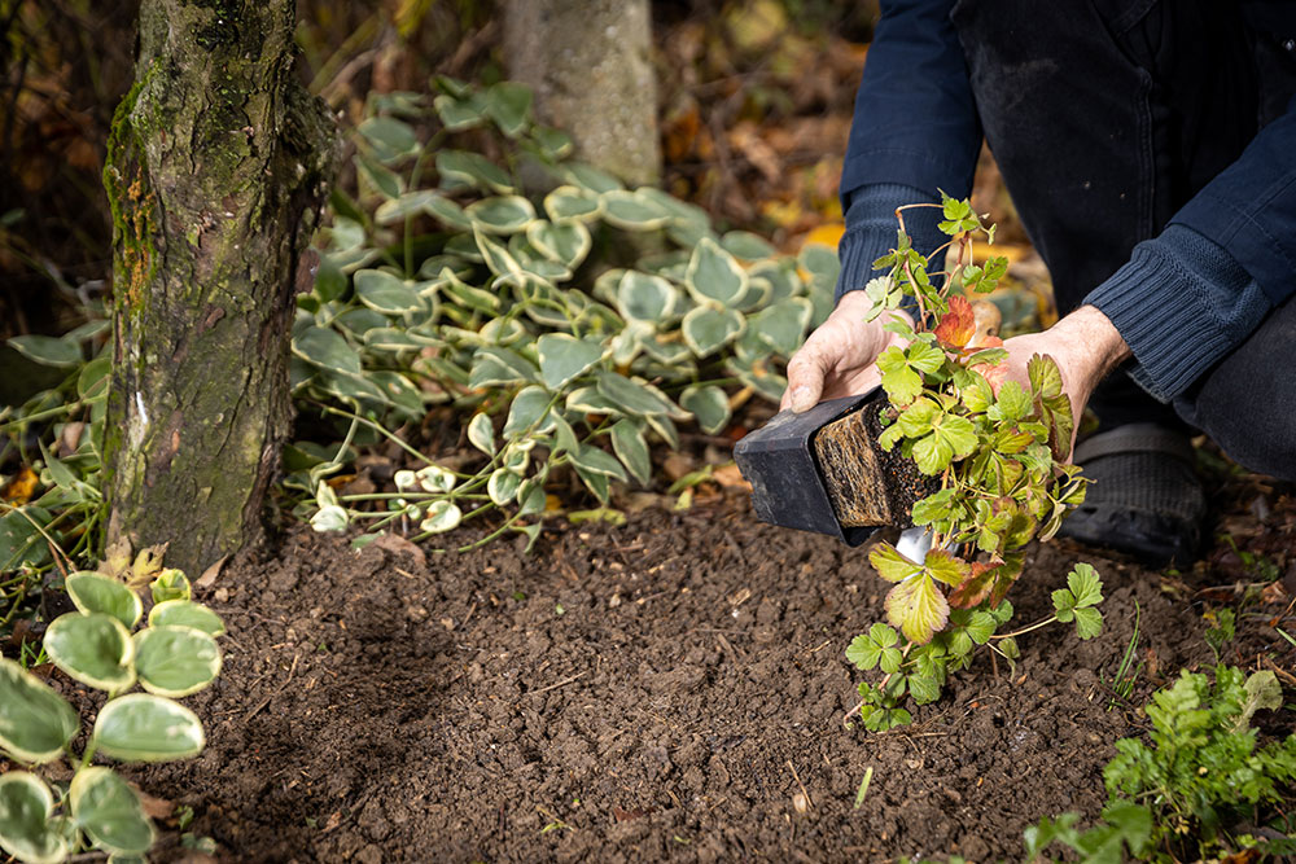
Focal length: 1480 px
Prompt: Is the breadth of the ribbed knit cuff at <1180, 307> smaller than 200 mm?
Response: Yes

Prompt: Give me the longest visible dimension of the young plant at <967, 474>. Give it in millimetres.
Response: 278 mm

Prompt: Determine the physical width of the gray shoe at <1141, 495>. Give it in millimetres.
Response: 112 mm

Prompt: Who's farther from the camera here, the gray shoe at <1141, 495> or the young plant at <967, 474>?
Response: The gray shoe

